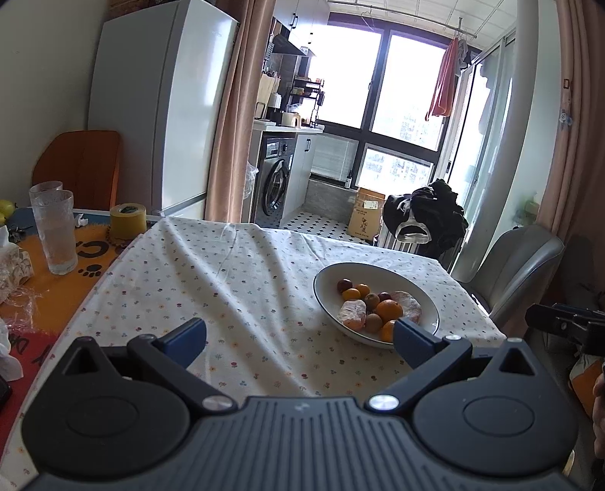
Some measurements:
**Measure the straight-line distance from the point at <120, 323> to the point at <479, 95>. I need it in feet. No need to be exact. Use a full sentence.**
The 3D distance between the point at <120, 323> and the point at <479, 95> comes to 8 ft.

**Measure the straight-line distance from the point at <450, 119> to the point at <380, 27>. I need it in feet. No need to be exact. Use a full sentence.**
The 3D distance between the point at <450, 119> and the point at <380, 27> comes to 4 ft.

**Measure the straight-line distance from the point at <347, 142> to the point at <264, 246>. I need it in feet. No need to be exact. Use a full sentence.**
The 3D distance between the point at <347, 142> and the point at <264, 246> comes to 9 ft.

**How far back is the point at <372, 141> relative to the point at <120, 323>, as seen by the camera, in feet? No need to be exact. Use a full sentence.**
The difference in camera distance, the point at <372, 141> minus the point at <120, 323>, is 8 ft.

**The point at <264, 246> or the point at <380, 27>: which one is nearer the camera? Use a full sentence.**
Of the two, the point at <264, 246> and the point at <380, 27>, the one nearest the camera is the point at <264, 246>.

**please estimate depth for the point at <347, 142>
I need it in feet. No need to be exact. Tell me briefly.**
The point at <347, 142> is at a depth of 9 ft.

